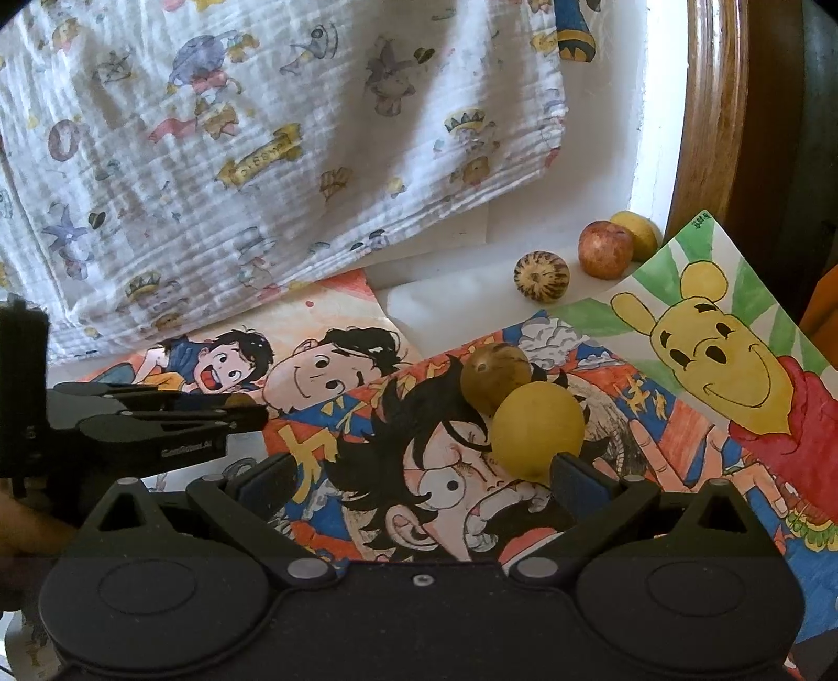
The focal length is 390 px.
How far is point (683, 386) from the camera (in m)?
0.265
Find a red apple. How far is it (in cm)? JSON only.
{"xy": [605, 255], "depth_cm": 36.5}
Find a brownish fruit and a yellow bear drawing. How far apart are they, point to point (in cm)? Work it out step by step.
Brownish fruit: at (496, 376), depth ≈ 24.4 cm
Yellow bear drawing: at (734, 357), depth ≈ 28.5 cm
Difference in the image plane ≈ 24.8 cm
Depth difference = 28.5 - 24.4 = 4.1 cm
Straight-line distance = √(difference in the image plane² + depth difference²) = √(24.8² + 4.1²) = 25.1 cm
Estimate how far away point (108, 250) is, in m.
0.231
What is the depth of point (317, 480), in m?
0.232
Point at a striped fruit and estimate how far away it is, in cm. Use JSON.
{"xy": [541, 276], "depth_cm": 33.7}
